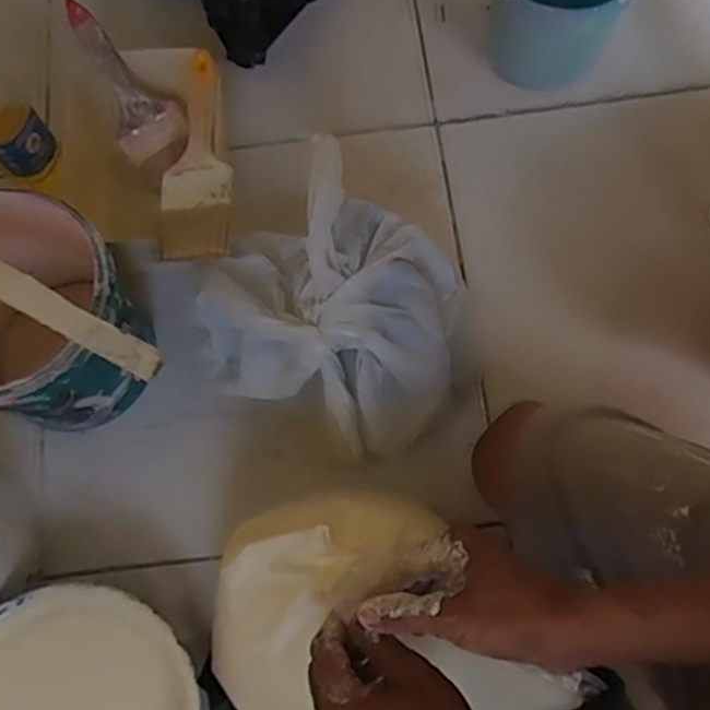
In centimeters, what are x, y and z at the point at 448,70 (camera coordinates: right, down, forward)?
(9.8, -29.8, 74.5)

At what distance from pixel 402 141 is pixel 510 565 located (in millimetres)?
480

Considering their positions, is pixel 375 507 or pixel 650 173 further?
pixel 650 173

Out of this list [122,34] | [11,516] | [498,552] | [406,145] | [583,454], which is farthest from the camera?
[122,34]

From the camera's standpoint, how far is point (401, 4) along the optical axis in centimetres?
77.1

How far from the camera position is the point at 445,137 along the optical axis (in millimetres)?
723

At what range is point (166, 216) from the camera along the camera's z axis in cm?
59.3

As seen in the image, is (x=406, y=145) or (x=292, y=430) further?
(x=406, y=145)

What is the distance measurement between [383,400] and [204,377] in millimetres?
178

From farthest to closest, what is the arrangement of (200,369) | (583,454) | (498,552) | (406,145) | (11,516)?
(406,145) → (200,369) → (11,516) → (583,454) → (498,552)

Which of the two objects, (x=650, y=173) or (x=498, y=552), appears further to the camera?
(x=650, y=173)

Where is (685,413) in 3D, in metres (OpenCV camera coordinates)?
(0.293, 0.052, 0.628)

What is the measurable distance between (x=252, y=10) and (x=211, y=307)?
0.885 ft

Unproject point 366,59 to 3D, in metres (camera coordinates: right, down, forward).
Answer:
(0.012, -0.314, 0.755)

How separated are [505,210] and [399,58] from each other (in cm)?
21.0

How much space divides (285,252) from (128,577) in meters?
0.310

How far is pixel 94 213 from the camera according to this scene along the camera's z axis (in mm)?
690

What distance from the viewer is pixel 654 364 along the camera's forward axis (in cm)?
64.7

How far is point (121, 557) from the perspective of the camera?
0.614m

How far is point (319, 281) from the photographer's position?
54.1 cm

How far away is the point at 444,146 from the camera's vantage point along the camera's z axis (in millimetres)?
720

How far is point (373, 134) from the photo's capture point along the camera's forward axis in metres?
0.727

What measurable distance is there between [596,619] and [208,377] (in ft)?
1.334
